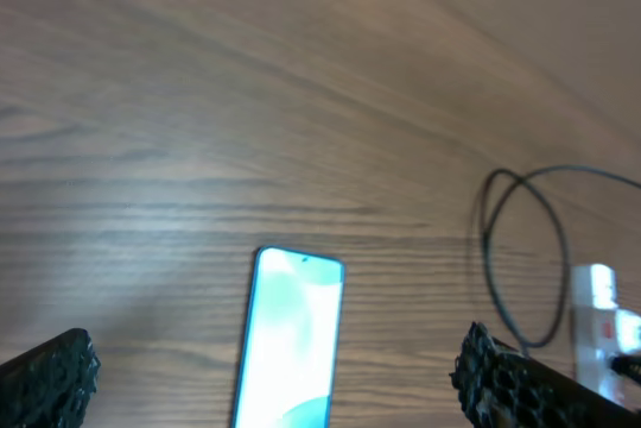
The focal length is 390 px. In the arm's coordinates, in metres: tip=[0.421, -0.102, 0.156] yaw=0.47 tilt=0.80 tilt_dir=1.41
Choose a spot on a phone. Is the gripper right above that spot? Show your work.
Phone: at (286, 378)
Going straight down, the gripper lands at: (142, 307)
Gap right in the picture ≈ 0.098 m
Gap up in the picture ≈ -0.051 m
Picture right, in the arm's axes = (cos(yaw), sin(yaw)) = (cos(0.47), sin(0.47)) = (0.892, 0.453)
Picture up, in the arm's axes = (-sin(yaw), cos(yaw)) = (-0.453, 0.892)
Move = gap right * picture right + gap up * picture up = 0.098 * (0.892, 0.453) + (-0.051) * (-0.453, 0.892) = (0.111, -0.001) m
Goal = tip + move = (0.421, -0.102) + (0.111, -0.001) = (0.532, -0.103) m
Length of the move = sqrt(0.111^2 + (-0.001)^2) = 0.111 m
Lined up (within 0.02 m)? 0.111 >= 0.02, so no
